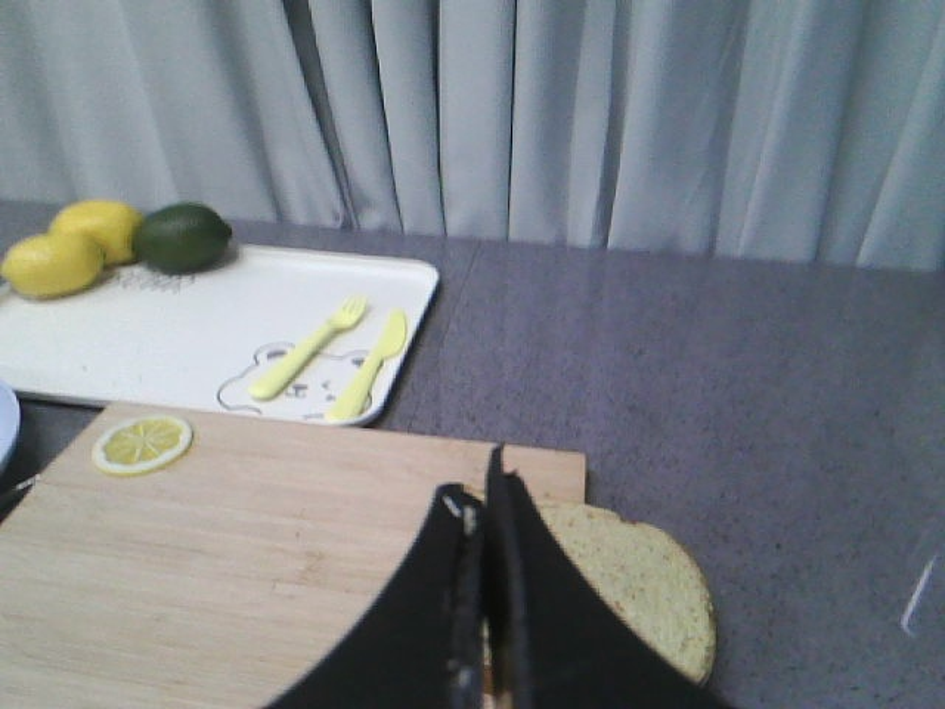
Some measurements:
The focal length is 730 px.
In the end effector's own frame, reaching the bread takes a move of 8.2 centimeters right, 17.1 centimeters down and 21.5 centimeters forward.
